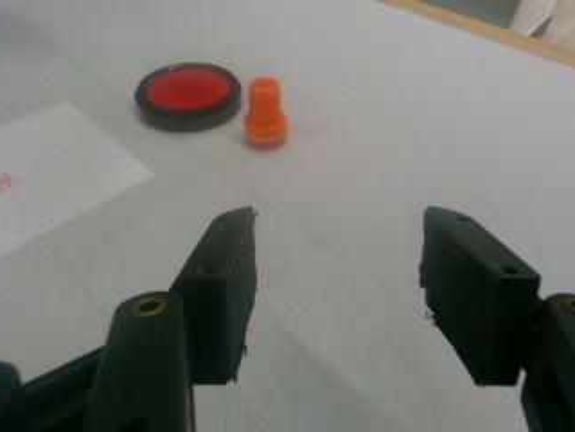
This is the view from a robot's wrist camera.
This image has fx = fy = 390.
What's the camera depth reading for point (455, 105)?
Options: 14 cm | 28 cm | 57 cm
28 cm
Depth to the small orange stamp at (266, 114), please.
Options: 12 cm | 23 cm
23 cm
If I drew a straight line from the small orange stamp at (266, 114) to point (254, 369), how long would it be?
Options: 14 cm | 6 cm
14 cm
